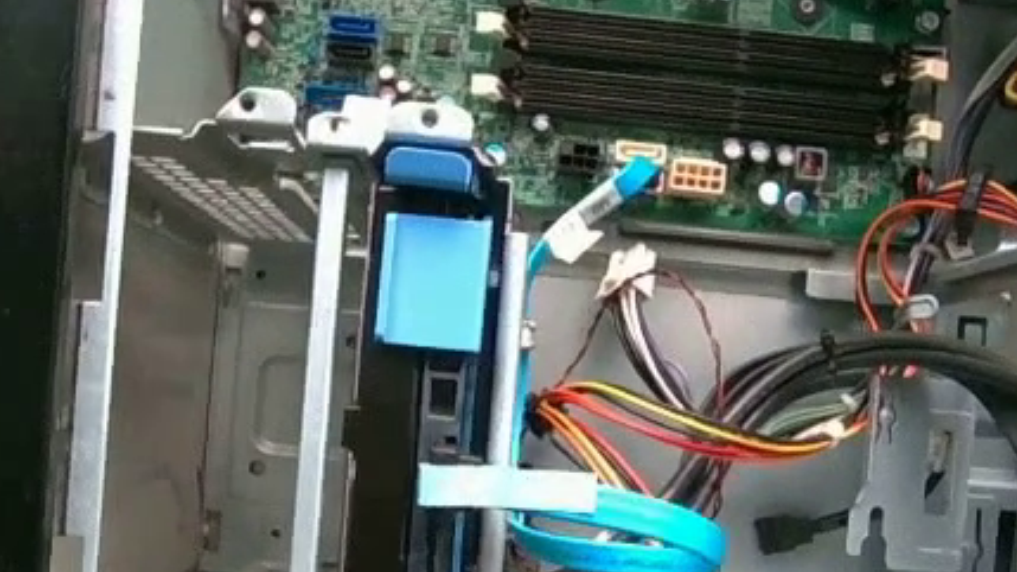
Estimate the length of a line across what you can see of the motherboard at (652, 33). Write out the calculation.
True size ≈ 23.9 cm
Endpoints: (247, 20), (936, 43)
Size in pixels = √((936 - 247)² + (43 - 20)²) = 689 px
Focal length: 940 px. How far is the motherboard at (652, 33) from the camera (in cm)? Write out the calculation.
Distance = focal length × true size / size in pixels = 940 × 23.9 / 689 = 32.6 cm
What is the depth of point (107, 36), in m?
0.173
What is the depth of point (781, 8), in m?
0.327
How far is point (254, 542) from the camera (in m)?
0.338
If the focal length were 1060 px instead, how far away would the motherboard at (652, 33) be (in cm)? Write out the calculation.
Distance = focal length × true size / size in pixels = 1060 × 23.9 / 689 = 36.8 cm
